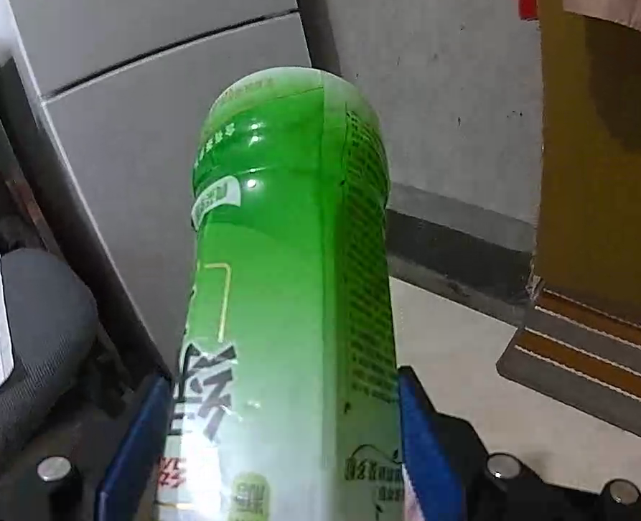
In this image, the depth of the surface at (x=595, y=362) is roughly 27.3 inches.
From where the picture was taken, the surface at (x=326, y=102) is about 5.0 inches away.
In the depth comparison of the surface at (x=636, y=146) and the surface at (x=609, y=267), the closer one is the surface at (x=636, y=146).
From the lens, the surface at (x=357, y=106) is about 5.3 inches away.
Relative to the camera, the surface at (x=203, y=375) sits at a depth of 3.6 inches.
